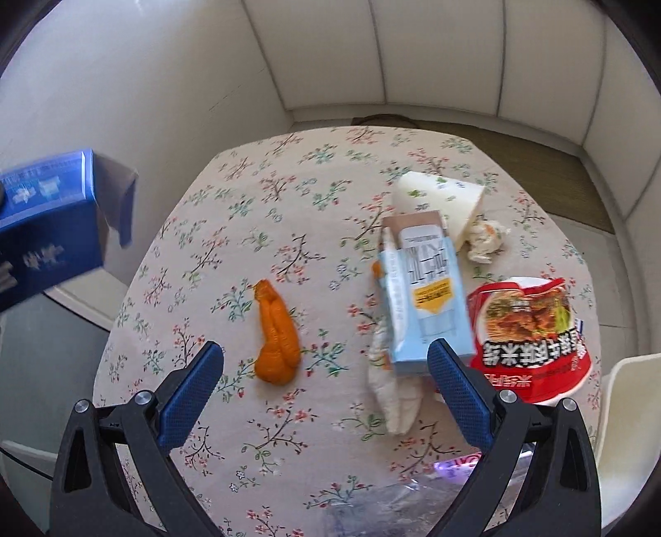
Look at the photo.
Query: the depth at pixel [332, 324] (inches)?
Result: 8.5 inches
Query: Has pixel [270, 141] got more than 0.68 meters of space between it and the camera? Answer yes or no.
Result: No
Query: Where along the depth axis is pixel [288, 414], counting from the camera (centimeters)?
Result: 18.5 centimeters
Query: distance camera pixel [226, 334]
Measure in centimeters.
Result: 23.3 centimeters
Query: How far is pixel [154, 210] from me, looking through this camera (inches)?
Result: 17.9 inches
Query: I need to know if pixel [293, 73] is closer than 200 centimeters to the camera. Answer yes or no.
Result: Yes
